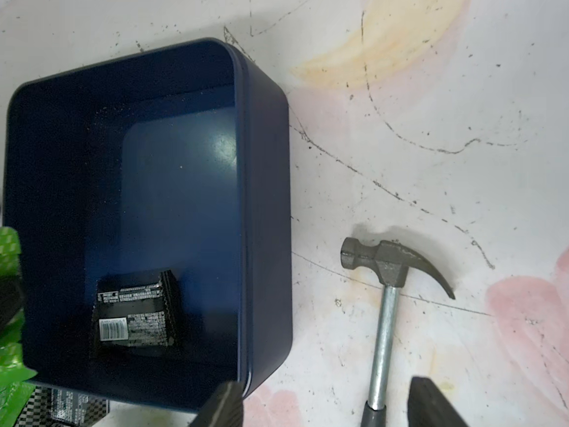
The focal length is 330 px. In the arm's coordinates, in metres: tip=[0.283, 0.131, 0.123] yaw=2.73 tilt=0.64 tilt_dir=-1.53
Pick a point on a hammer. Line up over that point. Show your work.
Hammer: pixel (387, 329)
Spot straight below the gripper: (377, 324)
Gap right in the image: about 0.005 m
Gap up in the image: about -0.002 m
Image right, in the arm's axes = (cos(yaw), sin(yaw)) = (cos(2.73), sin(2.73)) = (-0.916, 0.400)
Image up, in the arm's axes = (-sin(yaw), cos(yaw)) = (-0.400, -0.916)
Move = gap right * image right + gap up * image up = 0.005 * (-0.916, 0.400) + (-0.002) * (-0.400, -0.916) = (-0.004, 0.004) m
Target = tip + move = (0.283, 0.131) + (-0.004, 0.004) = (0.279, 0.135) m
Distance to move = sqrt((-0.004)^2 + 0.004^2) = 0.006 m
Lined up before the move (within 0.02 m)? 0.006 < 0.02, so yes
